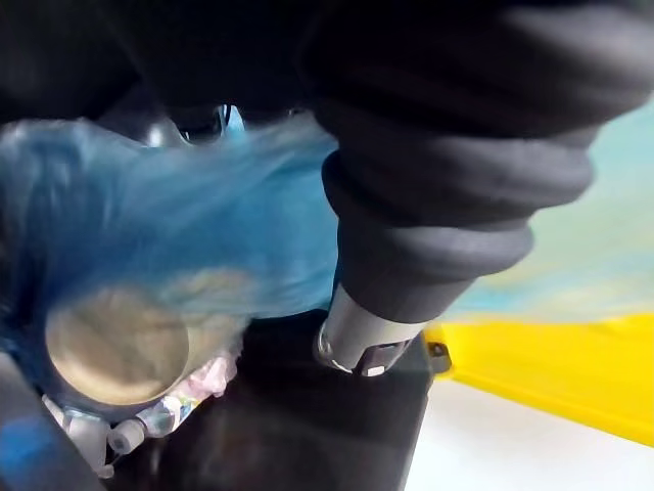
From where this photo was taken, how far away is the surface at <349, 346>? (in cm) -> The depth is 10.7 cm.
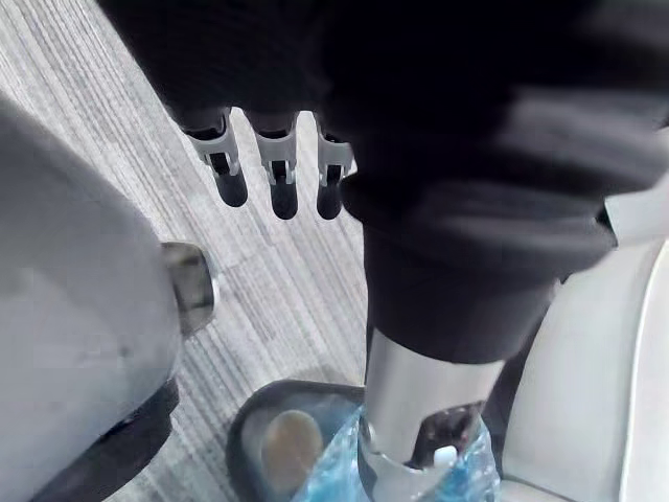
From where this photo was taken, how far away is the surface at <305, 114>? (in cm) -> The depth is 53.4 cm.
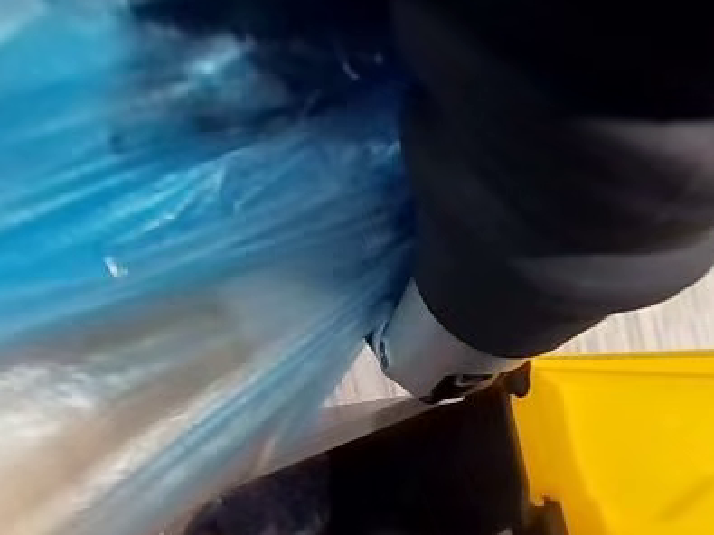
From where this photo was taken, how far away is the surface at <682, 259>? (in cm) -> The depth is 7.3 cm.
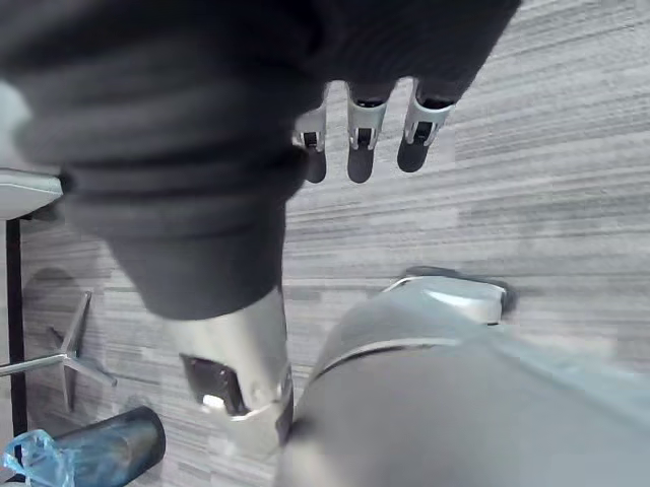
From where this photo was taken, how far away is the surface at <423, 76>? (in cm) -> The depth is 6.4 cm.
